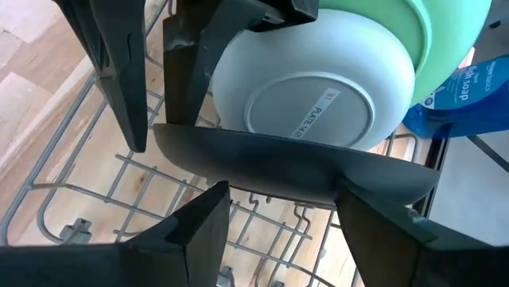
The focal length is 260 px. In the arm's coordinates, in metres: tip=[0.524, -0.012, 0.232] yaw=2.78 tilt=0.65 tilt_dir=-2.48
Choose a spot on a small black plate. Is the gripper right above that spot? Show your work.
Small black plate: at (302, 163)
Spot straight below the gripper: (278, 189)
Error right in the picture ~ 0.006 m
Error up in the picture ~ 0.011 m
Picture right, in the arm's axes = (cos(yaw), sin(yaw)) = (cos(2.78), sin(2.78)) = (-0.935, 0.354)
Picture up, in the arm's axes = (-sin(yaw), cos(yaw)) = (-0.354, -0.935)
Move = error right * picture right + error up * picture up = 0.006 * (-0.935, 0.354) + 0.011 * (-0.354, -0.935) = (-0.010, -0.008) m
New position = tip + move = (0.524, -0.012) + (-0.010, -0.008) = (0.514, -0.020) m
Distance to move = sqrt((-0.010)**2 + (-0.008)**2) = 0.013 m
Lined up (within 0.02 m)? 0.013 < 0.02, so yes
